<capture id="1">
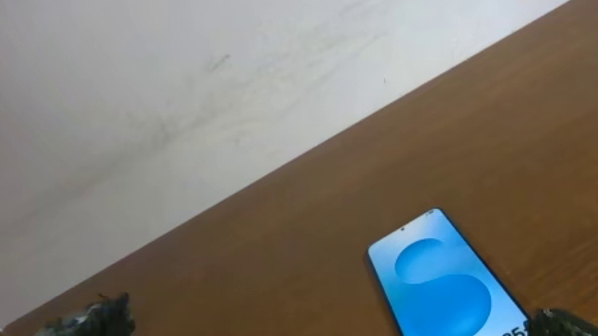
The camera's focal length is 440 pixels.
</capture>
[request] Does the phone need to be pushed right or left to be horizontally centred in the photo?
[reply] Left.
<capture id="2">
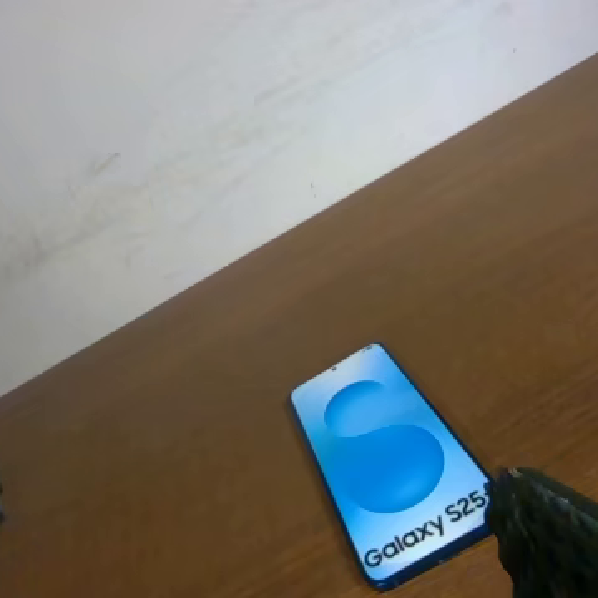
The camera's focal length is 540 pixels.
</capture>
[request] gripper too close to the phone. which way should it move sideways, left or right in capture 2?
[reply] Left.
